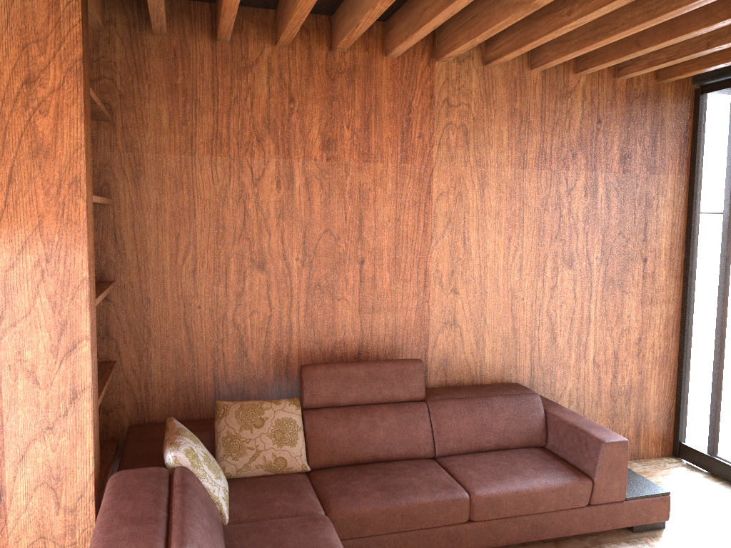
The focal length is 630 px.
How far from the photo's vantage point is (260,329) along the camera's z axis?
3177 mm

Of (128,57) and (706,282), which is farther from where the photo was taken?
(706,282)

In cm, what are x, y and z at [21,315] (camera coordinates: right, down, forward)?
(-118, 13, 210)

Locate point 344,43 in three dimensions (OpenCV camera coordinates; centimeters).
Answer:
(-15, -111, 299)

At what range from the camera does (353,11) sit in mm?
2754

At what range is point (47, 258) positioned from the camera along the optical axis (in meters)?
2.11

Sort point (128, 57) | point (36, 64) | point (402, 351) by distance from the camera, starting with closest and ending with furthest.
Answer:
1. point (36, 64)
2. point (128, 57)
3. point (402, 351)

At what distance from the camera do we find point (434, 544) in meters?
2.68

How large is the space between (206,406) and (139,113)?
1434mm

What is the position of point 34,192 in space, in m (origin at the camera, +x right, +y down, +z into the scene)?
(-1.12, -0.28, 2.08)

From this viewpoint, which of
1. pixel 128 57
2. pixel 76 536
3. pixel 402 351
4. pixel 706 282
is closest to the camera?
pixel 76 536

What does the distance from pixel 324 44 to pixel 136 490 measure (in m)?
2.20

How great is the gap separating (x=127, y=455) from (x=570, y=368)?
245cm

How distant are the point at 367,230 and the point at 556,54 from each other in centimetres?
132

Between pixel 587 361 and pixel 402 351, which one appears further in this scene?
pixel 587 361

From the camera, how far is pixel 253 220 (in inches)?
123

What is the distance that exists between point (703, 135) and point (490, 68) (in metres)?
1.40

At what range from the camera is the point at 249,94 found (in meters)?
3.05

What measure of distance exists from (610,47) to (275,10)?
1709 millimetres

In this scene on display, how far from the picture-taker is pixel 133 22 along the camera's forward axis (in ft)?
9.44

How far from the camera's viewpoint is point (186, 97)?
9.76 ft

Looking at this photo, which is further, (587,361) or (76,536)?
(587,361)

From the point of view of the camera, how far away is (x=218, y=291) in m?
3.10
